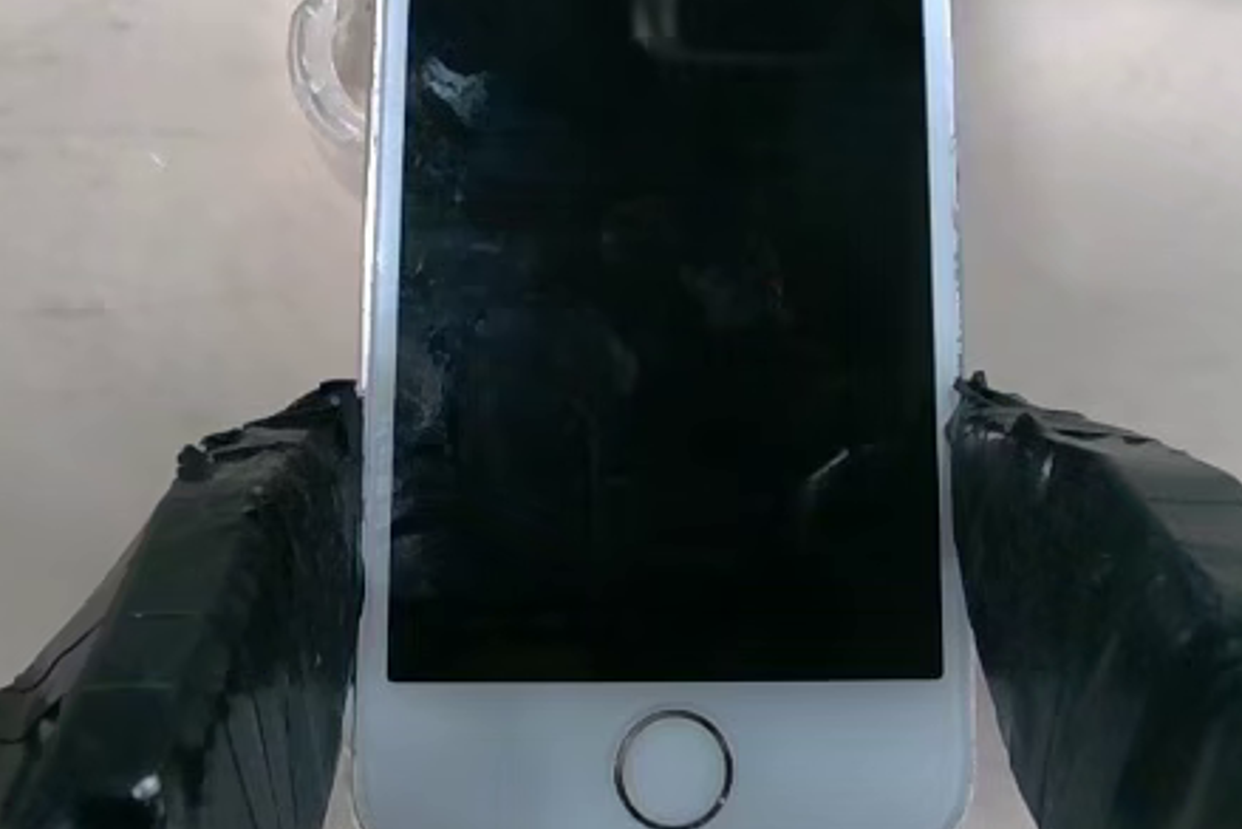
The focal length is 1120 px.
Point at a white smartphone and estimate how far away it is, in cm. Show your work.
Pixel: (666, 615)
Opposite edges: (369, 273), (954, 273)
Apparent span = 954 - 369 = 585 px
Physical span: about 5.3 cm
Depth = focal length * physical span / apparent span = 1120 * 5.3 / 585 = 10.1 cm
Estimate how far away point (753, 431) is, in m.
0.098
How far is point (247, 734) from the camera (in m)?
0.064
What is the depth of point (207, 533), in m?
0.071
